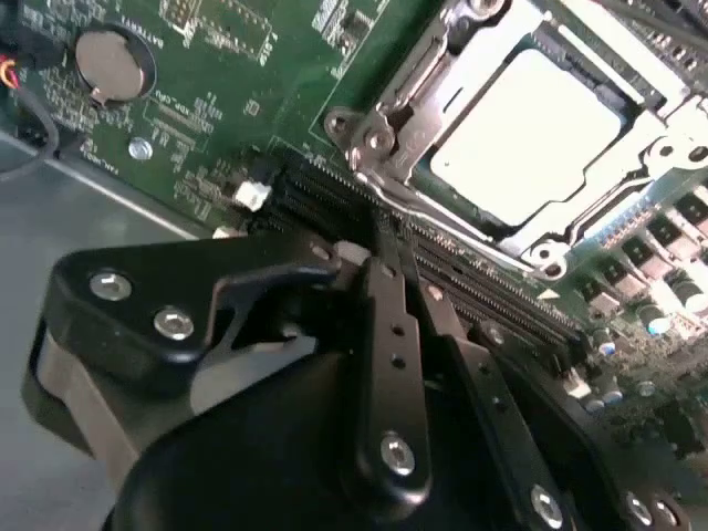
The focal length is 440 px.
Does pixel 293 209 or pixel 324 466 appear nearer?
pixel 324 466

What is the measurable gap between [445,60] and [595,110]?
44 mm

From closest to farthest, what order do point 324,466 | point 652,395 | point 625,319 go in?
1. point 324,466
2. point 625,319
3. point 652,395

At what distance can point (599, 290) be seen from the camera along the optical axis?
160 millimetres

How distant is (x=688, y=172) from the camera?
135mm

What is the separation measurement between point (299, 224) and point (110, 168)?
0.071 metres

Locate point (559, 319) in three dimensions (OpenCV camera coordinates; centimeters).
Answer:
(8.4, 2.2, 17.7)

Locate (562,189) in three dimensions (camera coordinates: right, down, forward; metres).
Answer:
(0.065, -0.023, 0.136)

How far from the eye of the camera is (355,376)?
79 millimetres

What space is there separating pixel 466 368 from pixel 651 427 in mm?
175

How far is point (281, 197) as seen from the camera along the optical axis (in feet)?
0.487

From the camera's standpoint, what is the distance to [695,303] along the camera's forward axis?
154 mm

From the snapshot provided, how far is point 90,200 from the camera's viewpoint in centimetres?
15.0

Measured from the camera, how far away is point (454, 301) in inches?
6.86

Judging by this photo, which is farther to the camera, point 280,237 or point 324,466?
point 280,237

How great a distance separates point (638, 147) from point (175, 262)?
0.423 ft

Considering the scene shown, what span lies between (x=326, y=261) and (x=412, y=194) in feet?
0.172

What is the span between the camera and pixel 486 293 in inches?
6.73

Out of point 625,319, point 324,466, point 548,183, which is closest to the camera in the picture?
point 324,466

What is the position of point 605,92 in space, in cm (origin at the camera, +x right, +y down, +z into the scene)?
(7.1, -4.8, 12.1)

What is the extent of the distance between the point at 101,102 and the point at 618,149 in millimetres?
156

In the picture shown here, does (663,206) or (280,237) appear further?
(663,206)

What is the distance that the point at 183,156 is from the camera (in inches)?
5.91
